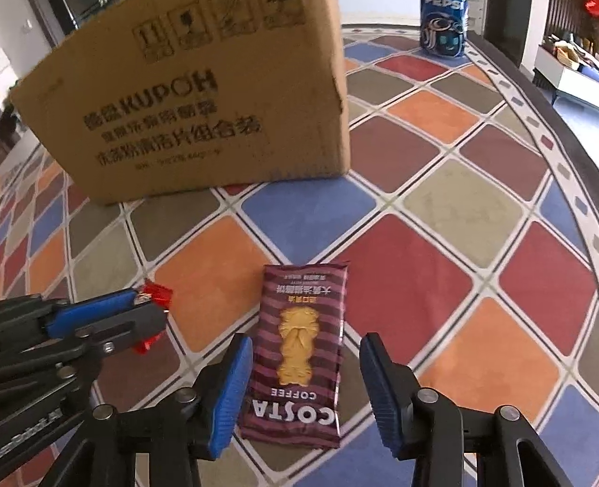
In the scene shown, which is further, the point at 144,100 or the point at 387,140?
the point at 387,140

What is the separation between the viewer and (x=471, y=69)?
26.7 cm

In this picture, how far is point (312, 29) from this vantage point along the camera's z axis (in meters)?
0.103

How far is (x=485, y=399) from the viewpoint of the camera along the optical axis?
0.338ft

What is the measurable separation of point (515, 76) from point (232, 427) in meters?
0.449

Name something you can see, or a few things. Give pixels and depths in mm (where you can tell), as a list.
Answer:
- blue Pepsi can (443, 26)
- maroon Costa Coffee biscuit packet (299, 347): 127 mm
- red candy (154, 295): 139 mm
- multicoloured tablecloth (420, 277): 145 mm

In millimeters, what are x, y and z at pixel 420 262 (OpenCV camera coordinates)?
(66, 10, 149)

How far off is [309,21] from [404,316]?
0.146 meters

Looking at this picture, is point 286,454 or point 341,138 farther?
point 341,138

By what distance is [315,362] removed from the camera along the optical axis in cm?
12.2

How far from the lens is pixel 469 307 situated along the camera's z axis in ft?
0.426

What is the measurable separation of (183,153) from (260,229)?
0.073 metres

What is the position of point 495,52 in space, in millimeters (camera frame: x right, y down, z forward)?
(297, -302, 298)

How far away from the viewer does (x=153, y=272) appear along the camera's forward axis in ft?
0.584

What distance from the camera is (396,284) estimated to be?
145mm

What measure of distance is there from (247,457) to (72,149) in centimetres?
23.6

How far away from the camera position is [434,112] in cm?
22.1

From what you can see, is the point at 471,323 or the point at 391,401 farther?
the point at 471,323
